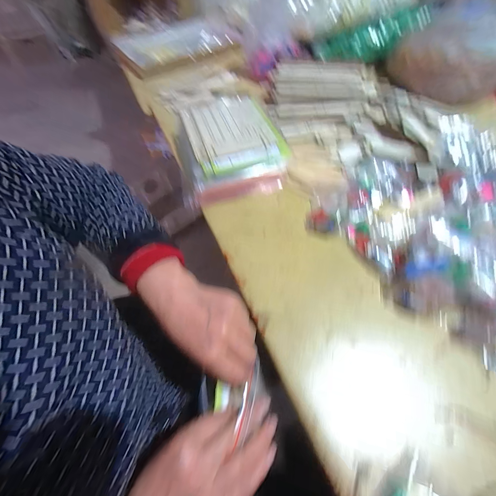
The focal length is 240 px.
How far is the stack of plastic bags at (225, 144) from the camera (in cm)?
48.1
